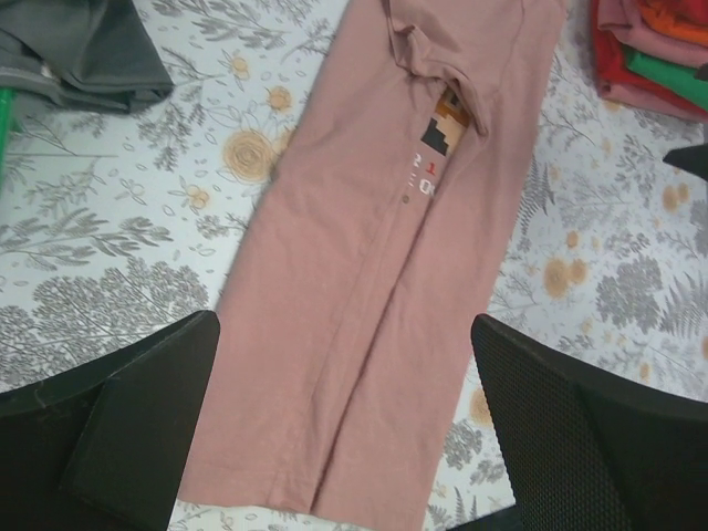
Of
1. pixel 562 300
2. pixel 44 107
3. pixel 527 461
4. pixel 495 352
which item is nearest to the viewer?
pixel 527 461

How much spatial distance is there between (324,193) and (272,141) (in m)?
0.06

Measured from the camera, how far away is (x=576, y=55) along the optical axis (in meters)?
0.53

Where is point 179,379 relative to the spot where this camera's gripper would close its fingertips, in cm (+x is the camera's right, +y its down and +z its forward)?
(-4.4, 1.2, -3.1)

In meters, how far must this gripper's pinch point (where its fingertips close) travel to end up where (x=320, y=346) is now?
0.21

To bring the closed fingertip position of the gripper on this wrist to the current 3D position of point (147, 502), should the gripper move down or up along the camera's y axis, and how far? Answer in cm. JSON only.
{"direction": "down", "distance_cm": 3.6}

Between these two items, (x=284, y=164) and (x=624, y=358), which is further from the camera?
(x=624, y=358)

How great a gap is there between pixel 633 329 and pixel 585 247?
14.2 centimetres

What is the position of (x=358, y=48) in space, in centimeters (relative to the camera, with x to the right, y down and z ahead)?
(1.2, -19.5, 38.0)

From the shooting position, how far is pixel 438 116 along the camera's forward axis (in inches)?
16.45

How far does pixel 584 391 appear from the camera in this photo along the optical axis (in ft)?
0.27

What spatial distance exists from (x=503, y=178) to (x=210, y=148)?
11.65 inches

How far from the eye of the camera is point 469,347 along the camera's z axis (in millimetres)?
421

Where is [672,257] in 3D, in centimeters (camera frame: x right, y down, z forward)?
(46.8, -1.8, 61.4)

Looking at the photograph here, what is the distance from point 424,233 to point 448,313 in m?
0.08

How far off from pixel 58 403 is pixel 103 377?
0.02 m

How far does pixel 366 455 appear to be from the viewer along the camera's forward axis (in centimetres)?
36.7

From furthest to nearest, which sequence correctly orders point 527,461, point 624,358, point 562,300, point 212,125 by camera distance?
point 624,358 → point 562,300 → point 212,125 → point 527,461

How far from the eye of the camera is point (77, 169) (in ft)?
0.91

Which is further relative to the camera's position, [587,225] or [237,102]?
[587,225]

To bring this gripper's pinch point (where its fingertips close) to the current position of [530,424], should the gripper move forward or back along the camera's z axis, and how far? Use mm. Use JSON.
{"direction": "back", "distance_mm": 48}

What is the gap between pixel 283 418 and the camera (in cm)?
33.4

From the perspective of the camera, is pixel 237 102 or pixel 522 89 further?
pixel 522 89

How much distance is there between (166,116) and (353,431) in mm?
284

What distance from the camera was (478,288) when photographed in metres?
0.43

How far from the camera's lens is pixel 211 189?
31.8 centimetres

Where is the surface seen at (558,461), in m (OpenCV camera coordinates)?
(0.044, 0.039, 0.088)
